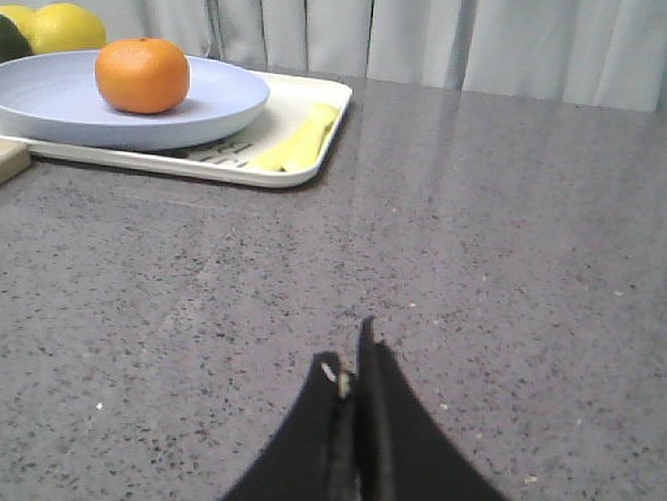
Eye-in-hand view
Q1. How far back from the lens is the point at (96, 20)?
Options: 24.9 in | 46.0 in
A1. 24.9 in

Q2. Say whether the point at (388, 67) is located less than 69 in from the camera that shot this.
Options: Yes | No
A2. Yes

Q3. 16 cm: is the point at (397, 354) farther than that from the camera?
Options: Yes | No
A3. Yes

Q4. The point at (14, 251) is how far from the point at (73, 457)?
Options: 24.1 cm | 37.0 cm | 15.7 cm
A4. 15.7 cm

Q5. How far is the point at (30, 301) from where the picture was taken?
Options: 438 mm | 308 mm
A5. 308 mm

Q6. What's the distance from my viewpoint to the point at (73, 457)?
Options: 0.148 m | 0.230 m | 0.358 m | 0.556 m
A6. 0.230 m

